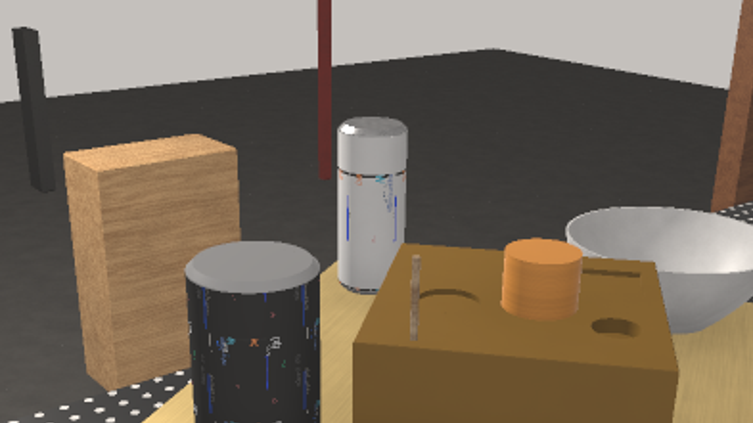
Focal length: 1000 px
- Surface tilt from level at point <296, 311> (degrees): 90 degrees
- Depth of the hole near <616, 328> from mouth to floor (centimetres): 1 centimeter
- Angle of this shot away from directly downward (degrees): 73 degrees
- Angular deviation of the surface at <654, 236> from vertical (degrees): 29 degrees
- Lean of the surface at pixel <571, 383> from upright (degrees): 0 degrees
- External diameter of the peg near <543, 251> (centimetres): 4 centimeters
